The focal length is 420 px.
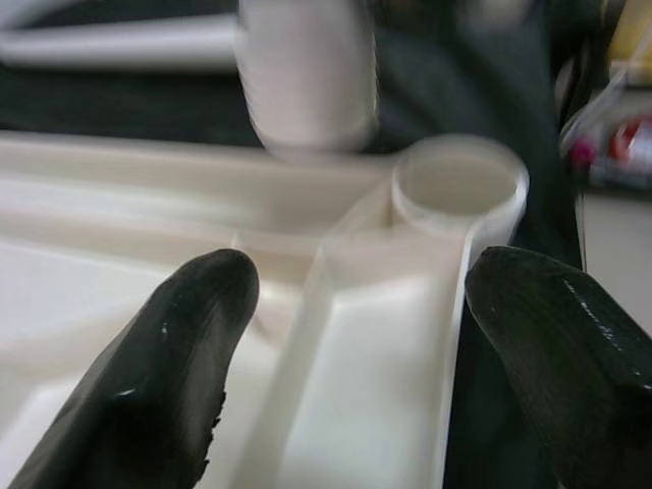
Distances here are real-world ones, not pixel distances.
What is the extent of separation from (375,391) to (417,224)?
0.248 ft

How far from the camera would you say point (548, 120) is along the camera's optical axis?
10.63 inches

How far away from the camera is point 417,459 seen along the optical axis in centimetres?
13.3

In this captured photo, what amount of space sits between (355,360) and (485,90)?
0.757ft

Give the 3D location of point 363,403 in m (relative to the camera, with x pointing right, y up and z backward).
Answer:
(0.012, -0.059, -0.149)

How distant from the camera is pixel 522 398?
7.8 centimetres

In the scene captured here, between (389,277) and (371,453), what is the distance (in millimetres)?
74

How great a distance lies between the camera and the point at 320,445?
0.14 metres

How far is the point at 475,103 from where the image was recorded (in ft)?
0.94

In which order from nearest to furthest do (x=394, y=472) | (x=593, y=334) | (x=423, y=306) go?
(x=593, y=334), (x=394, y=472), (x=423, y=306)

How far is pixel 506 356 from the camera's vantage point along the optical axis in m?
0.08

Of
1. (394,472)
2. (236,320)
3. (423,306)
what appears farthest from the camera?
(423,306)

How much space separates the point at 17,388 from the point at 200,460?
5.58 inches

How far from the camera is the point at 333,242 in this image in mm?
192

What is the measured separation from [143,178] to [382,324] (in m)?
0.17

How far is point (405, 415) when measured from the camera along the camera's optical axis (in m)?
0.14

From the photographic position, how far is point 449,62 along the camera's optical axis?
0.33 m

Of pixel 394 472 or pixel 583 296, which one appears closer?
pixel 583 296

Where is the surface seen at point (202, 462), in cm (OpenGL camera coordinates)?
(-2.2, -3.8, -7.0)

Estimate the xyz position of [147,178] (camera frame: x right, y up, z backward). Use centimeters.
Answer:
(-11.0, 3.8, -24.8)

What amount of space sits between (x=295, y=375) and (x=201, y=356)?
10.0cm

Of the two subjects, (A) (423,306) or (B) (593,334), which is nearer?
(B) (593,334)

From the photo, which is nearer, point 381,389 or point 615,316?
point 615,316
